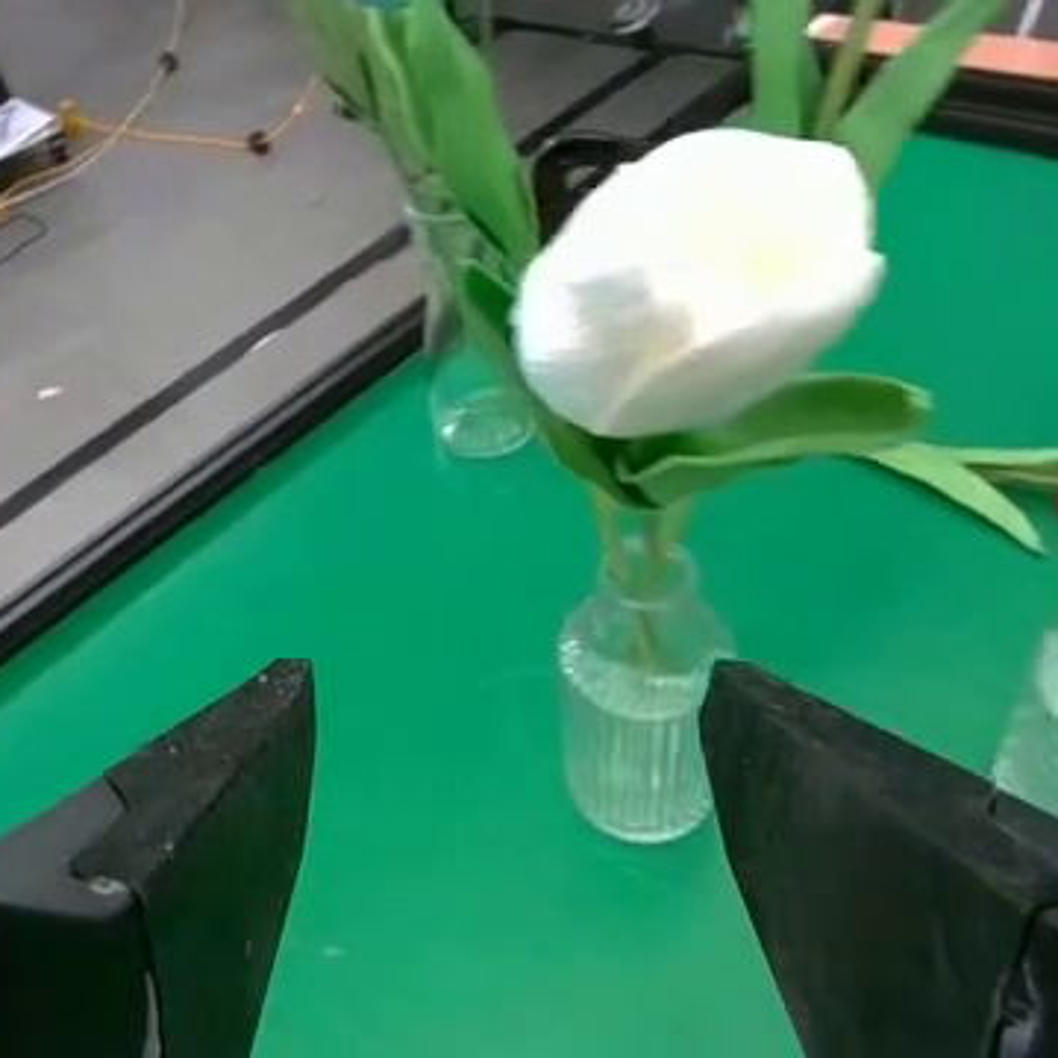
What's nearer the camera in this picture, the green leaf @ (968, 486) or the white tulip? The white tulip
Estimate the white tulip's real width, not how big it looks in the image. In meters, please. 0.039 metres
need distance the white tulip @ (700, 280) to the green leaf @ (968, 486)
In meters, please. 0.434 metres
